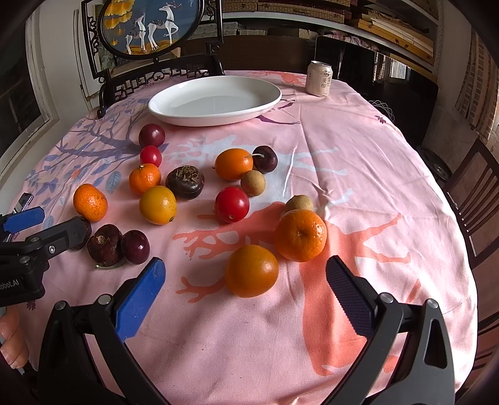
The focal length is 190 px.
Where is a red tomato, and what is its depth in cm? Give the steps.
Location: (231, 201)
Edge pixels: (232, 186), (232, 222)
Size in pixels = 222 - 186 = 36 px
True size ≈ 3.1 cm
Depth = focal length · true size / size in pixels = 190 · 3.1 / 36 = 16.4 cm
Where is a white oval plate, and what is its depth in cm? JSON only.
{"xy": [214, 100], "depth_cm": 35.7}
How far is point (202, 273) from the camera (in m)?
0.14
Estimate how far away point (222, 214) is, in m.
0.16
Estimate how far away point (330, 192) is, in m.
0.20
